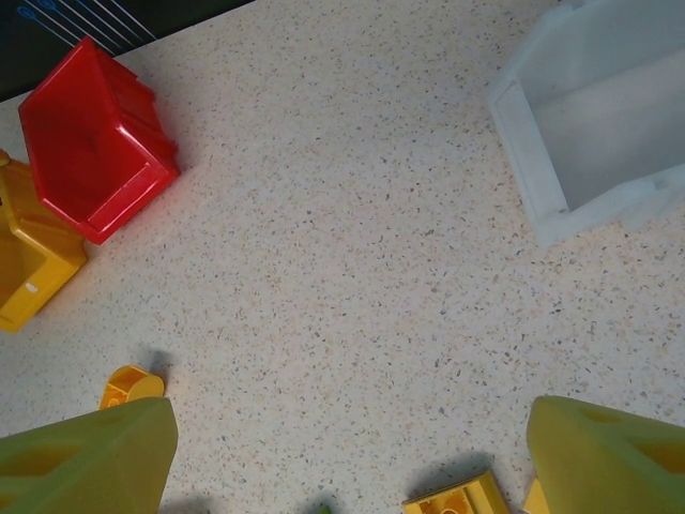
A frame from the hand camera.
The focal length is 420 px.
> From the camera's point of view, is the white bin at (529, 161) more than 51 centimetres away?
No.
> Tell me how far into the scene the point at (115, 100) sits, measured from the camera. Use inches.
15.5 inches.
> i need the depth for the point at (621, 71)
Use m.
0.285 metres.
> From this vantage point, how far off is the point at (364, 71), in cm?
37.3 centimetres.
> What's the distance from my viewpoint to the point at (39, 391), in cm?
46.8 centimetres.
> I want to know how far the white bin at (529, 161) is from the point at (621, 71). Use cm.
10.3 centimetres.
